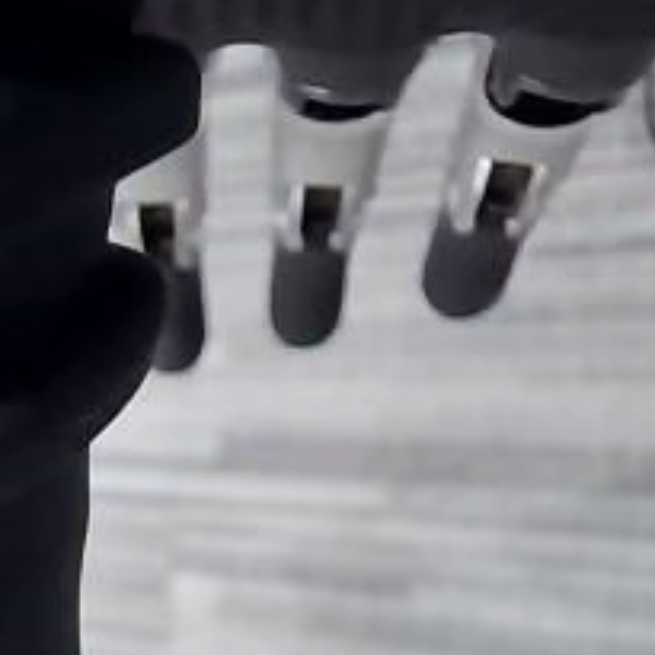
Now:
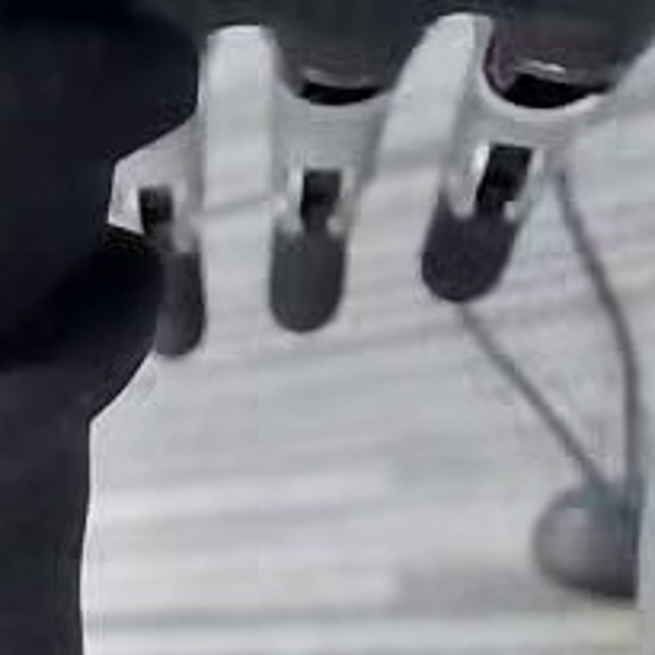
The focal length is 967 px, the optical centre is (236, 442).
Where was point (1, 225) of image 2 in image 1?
on the gripper
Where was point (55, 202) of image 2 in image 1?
on the gripper
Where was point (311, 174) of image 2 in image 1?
on the gripper
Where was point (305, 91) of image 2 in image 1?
on the gripper
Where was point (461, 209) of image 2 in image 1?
on the gripper
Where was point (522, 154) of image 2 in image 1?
on the gripper
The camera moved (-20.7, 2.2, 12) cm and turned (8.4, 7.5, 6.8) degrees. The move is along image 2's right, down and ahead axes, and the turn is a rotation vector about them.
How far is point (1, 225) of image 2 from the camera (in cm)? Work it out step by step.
Same point in image 1: it moves with the camera, so can't triangulate
Estimated depth ≈ 4.6 cm
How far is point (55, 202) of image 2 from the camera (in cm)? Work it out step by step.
Same point in image 1: it moves with the camera, so can't triangulate
Estimated depth ≈ 4.8 cm
